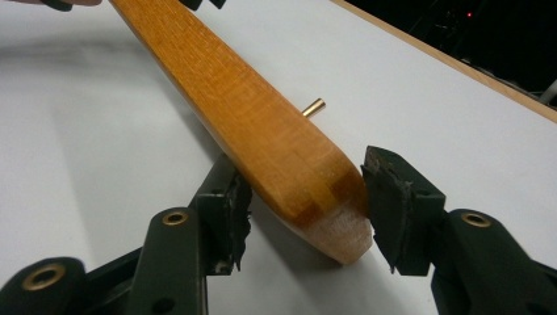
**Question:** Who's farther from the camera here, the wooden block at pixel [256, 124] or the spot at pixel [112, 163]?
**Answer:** The spot at pixel [112, 163].

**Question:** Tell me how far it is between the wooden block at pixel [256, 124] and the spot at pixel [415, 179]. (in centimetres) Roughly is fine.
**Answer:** 5cm.

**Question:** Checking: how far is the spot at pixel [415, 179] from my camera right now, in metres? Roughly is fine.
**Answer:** 0.08m.

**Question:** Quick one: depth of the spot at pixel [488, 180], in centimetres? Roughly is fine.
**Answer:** 23cm.

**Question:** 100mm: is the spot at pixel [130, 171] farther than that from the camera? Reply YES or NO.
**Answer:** YES.

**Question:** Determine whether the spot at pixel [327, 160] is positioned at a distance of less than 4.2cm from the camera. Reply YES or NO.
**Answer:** NO.

